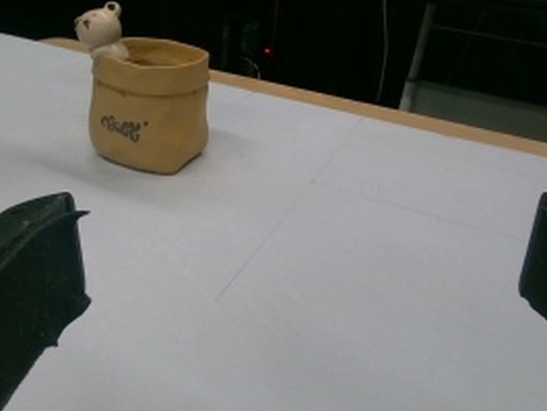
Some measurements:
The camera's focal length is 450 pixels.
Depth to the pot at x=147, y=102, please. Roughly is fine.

29 centimetres

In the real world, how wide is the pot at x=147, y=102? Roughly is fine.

8 centimetres

